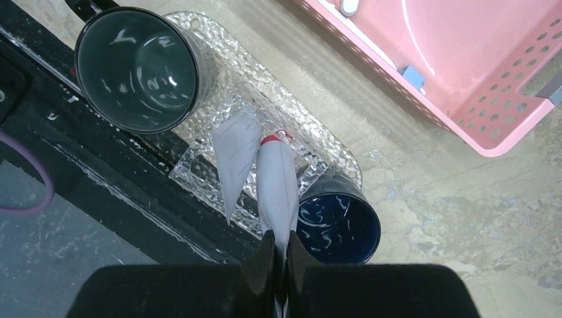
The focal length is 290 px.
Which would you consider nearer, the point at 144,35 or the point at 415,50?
the point at 144,35

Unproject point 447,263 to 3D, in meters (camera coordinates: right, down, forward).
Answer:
(0.213, 0.133, 0.377)

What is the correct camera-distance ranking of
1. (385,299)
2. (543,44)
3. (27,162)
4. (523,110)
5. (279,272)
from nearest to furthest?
(385,299) → (279,272) → (523,110) → (543,44) → (27,162)

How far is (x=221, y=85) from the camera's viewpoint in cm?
30.1

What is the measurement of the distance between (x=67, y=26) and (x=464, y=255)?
20.70 inches

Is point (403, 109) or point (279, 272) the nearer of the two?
point (279, 272)

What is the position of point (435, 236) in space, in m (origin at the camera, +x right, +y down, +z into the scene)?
(0.191, 0.094, 0.364)

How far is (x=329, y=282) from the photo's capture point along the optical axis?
1.58 inches

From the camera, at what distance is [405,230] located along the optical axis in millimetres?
360

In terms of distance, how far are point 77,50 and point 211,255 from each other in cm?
25.7

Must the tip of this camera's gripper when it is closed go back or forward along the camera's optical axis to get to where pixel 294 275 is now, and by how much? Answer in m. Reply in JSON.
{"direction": "back", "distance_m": 0.067}

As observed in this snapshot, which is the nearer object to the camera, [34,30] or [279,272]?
[279,272]

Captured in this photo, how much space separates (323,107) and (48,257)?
0.382m

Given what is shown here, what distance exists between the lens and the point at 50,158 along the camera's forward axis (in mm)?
314

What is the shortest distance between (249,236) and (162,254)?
0.363 feet

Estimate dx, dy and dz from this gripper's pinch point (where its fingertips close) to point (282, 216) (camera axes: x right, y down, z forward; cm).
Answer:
(0.1, -1.1, -1.2)

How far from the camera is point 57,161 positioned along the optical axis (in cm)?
31.5

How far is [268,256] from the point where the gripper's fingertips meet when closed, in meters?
0.047

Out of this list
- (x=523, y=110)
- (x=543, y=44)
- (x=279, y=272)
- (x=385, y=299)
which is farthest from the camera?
(x=543, y=44)

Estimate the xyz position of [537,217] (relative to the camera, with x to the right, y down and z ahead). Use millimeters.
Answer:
(316, 69, 358)

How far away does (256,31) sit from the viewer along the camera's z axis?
0.286 metres

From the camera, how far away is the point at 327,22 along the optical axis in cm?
25.3

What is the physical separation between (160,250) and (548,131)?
477mm

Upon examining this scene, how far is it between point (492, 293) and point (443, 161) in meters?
0.341

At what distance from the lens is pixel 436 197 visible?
0.346m

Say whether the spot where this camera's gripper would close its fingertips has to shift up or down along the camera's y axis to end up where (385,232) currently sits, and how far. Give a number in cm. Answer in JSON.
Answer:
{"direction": "down", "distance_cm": 5.1}

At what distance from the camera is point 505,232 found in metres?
0.364
